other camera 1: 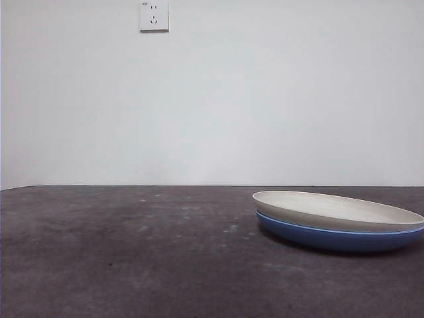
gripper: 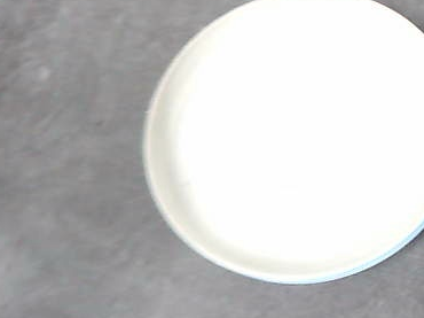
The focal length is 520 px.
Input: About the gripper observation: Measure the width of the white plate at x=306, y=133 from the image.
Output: The white plate at x=306, y=133 has a width of 20.7 centimetres.
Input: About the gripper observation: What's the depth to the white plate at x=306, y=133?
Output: Looking through the camera, the white plate at x=306, y=133 is about 36.0 centimetres away.
